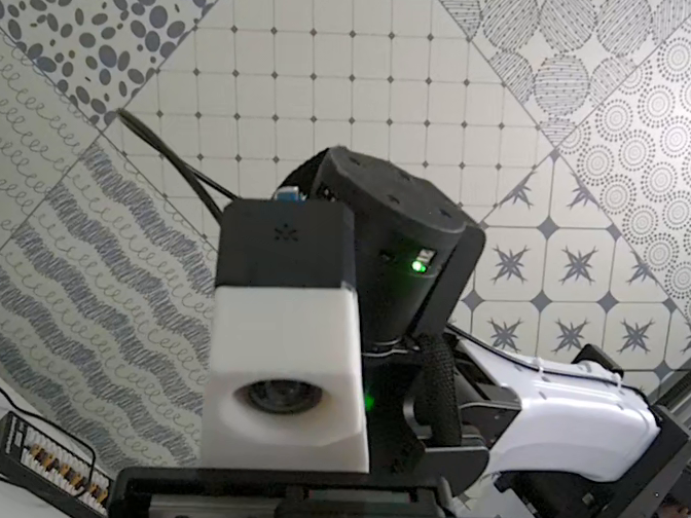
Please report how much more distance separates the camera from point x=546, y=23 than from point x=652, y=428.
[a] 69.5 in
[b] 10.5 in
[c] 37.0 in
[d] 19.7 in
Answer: b
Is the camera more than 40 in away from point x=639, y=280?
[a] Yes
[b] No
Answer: b
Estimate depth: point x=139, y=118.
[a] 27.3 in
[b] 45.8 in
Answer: a
